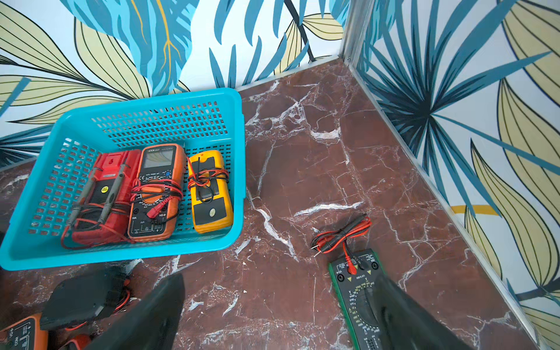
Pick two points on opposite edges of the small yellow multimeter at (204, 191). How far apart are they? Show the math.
True size ≈ 6.9 cm
Edges: (190, 193), (227, 189)
Size in the image = √((227 − 190)² + (193 − 189)²) = 37 px
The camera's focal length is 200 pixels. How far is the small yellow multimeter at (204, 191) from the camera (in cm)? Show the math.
Distance = focal length × true size ÷ size in the image = 200 × 6.9 ÷ 37 = 37.3 cm
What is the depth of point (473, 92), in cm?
29.2
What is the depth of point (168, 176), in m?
0.369
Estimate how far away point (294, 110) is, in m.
0.464
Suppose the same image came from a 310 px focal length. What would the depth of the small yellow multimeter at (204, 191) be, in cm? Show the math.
Distance = focal length × true size ÷ size in the image = 310 × 6.9 ÷ 37 = 57.8 cm
